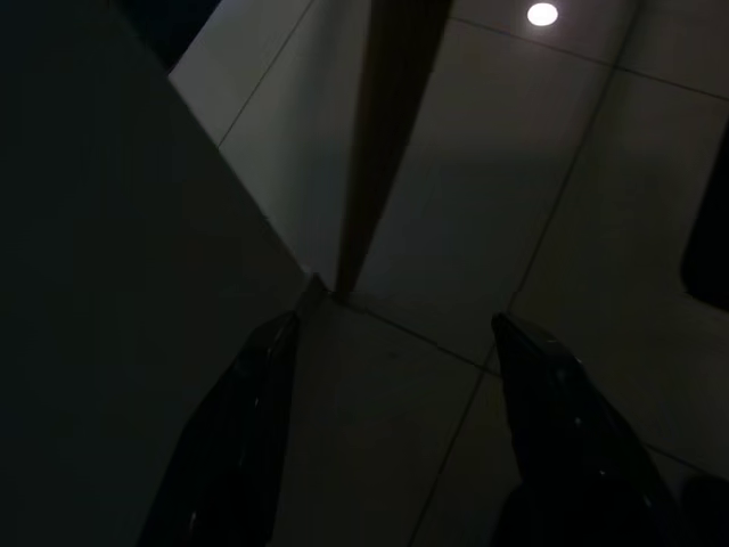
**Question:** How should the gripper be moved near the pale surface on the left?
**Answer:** Slowly, without bumping it

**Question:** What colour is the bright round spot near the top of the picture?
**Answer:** The bright round spot is white.

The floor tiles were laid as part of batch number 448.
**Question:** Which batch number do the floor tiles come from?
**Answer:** The floor tiles come from batch number 448.

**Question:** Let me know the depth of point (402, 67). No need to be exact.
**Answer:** approx. 11 inches

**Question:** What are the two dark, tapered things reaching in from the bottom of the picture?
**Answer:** Gripper fingers

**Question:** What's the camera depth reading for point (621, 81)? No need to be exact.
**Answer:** approx. 31 inches

